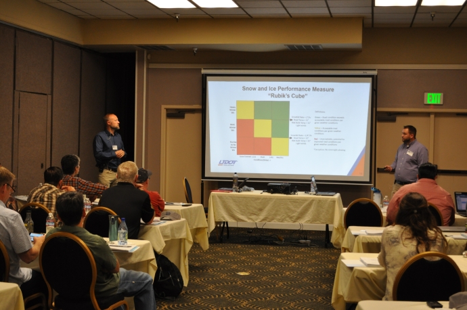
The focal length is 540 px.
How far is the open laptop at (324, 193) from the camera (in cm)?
749.2
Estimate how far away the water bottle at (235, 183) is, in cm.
767.6
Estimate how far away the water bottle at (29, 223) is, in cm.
417.6
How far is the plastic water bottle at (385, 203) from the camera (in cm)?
640.4
